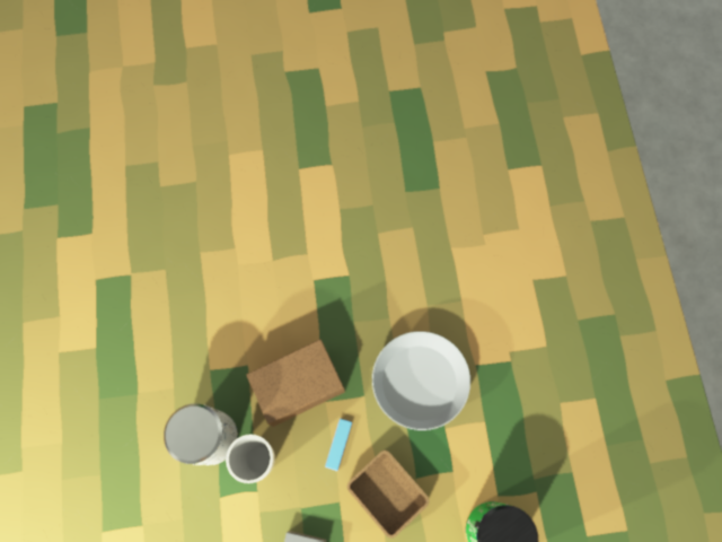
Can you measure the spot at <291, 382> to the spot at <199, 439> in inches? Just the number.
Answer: 6
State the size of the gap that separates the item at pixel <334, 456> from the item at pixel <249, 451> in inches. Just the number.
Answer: 3
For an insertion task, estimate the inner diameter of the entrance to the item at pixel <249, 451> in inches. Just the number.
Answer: 2
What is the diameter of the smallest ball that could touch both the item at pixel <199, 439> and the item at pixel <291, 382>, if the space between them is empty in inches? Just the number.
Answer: 2
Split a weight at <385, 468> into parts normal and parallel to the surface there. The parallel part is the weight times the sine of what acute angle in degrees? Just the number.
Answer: 0
